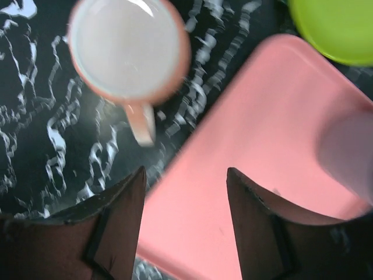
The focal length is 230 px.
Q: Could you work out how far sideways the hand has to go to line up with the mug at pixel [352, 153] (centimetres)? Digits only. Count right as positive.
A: 15.0
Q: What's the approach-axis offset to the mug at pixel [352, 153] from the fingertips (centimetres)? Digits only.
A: 4.3
